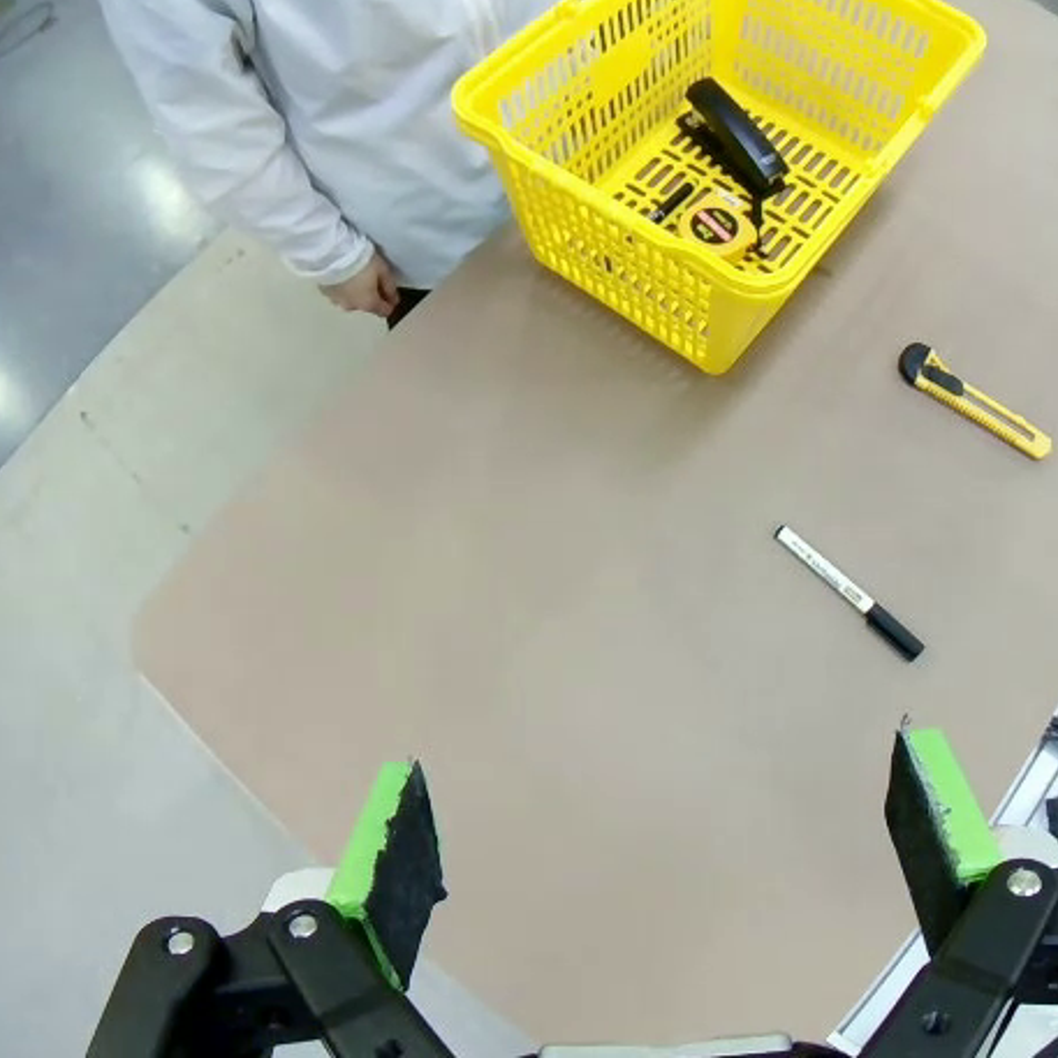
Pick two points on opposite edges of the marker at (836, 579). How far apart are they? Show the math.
True size ≈ 13.7 cm
Edges: (780, 526), (917, 655)
Size in pixels = √((917 - 780)² + (655 - 526)²) = 188 px
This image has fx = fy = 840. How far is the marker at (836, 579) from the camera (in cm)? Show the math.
Distance from the camera = focal length × true size / size in pixels = 840 × 13.7 / 188 = 61.2 cm
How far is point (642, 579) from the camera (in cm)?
59.2
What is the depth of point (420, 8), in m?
0.62
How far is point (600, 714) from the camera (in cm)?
56.3
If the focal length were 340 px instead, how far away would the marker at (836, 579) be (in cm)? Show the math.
Distance from the camera = focal length × true size / size in pixels = 340 × 13.7 / 188 = 24.8 cm
